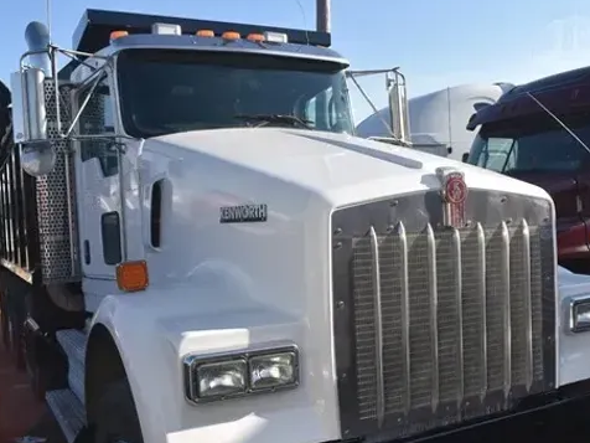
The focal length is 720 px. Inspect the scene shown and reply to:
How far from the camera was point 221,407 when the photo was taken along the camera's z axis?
259cm

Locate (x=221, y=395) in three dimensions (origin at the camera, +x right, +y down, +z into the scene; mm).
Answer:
(-266, 627, 2564)

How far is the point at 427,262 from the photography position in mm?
2880

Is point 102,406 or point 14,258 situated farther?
point 14,258

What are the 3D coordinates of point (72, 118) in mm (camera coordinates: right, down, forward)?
(-1430, -661, 4580)

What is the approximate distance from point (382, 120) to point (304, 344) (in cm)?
260

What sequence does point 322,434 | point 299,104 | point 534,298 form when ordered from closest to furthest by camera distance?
point 322,434
point 534,298
point 299,104

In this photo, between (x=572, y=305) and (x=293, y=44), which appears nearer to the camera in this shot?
(x=572, y=305)

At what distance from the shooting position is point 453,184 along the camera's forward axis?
2.90m

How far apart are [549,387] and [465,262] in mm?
769

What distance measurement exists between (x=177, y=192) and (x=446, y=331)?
57.6 inches

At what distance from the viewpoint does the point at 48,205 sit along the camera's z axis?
4.98 m

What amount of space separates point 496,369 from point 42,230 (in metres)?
3.32

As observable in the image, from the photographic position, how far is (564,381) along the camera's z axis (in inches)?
130

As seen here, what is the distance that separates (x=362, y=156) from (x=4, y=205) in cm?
517

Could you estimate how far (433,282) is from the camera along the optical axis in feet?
9.49

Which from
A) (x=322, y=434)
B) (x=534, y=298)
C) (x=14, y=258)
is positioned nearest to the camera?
(x=322, y=434)

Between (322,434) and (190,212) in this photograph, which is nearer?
(322,434)

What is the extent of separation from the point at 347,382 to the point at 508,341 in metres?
0.80

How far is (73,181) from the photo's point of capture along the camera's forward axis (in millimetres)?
4974

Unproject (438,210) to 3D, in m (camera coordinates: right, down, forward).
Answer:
(0.58, -0.04, 2.91)

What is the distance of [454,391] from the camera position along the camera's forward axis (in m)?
2.98

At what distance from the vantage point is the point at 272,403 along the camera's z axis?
2.67 meters
